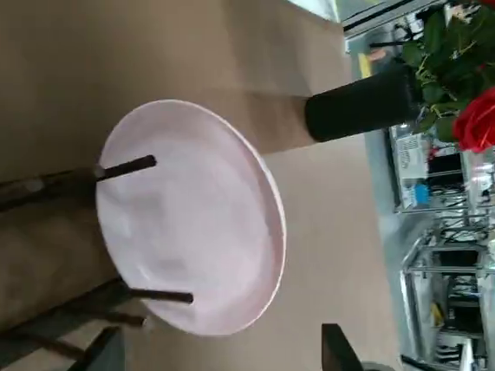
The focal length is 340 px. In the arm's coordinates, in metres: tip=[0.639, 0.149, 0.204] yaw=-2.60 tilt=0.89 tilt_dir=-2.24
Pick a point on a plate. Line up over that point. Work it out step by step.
Plate: at (194, 223)
Where the gripper would land: (58, 299)
Offset right in the picture ≈ 0.055 m
Offset up in the picture ≈ 0.061 m
Picture right, in the arm's axes = (cos(yaw), sin(yaw)) = (cos(-2.60), sin(-2.60)) = (-0.857, -0.516)
Picture up, in the arm's axes = (-sin(yaw), cos(yaw)) = (0.516, -0.857)
Move = offset right × picture right + offset up × picture up = 0.055 × (-0.857, -0.516) + 0.061 × (0.516, -0.857) = (-0.016, -0.081) m
Target = tip + move = (0.639, 0.149) + (-0.016, -0.081) = (0.623, 0.068) m
Length of the move = √((-0.016)² + (-0.081)²) = 0.083 m
Lined up before moving (within 0.02 m)? 0.083 ≥ 0.02, so no
